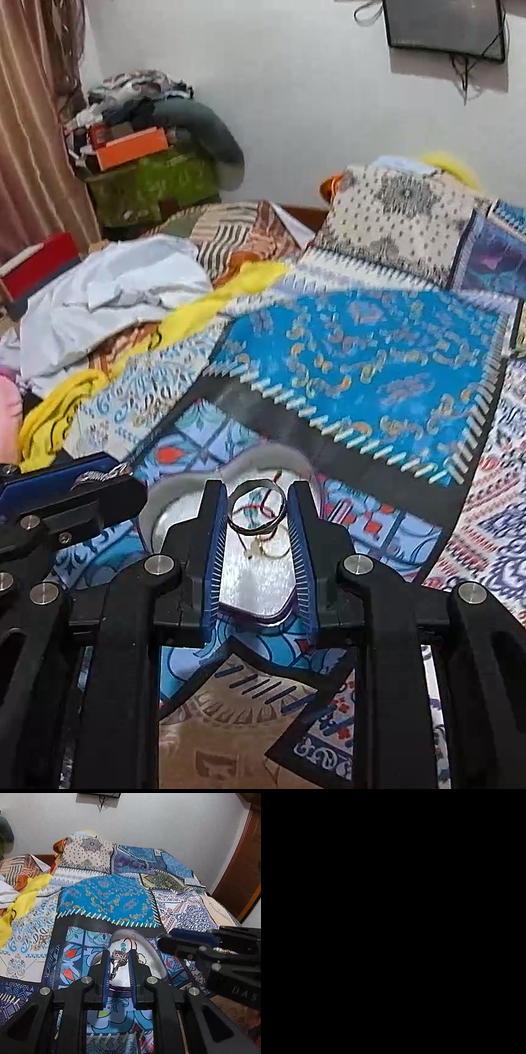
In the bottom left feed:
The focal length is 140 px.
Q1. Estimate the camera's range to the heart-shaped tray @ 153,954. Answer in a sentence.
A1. In this image, the depth of the heart-shaped tray @ 153,954 is roughly 20.0 cm.

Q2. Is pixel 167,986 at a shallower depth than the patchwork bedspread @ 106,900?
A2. yes

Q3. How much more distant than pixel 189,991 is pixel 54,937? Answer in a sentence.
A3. The distance from the camera to pixel 54,937 exceeds that to pixel 189,991 by 13.6 cm.

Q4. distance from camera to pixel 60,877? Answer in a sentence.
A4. Pixel 60,877 has a depth from the camera of 44.7 cm.

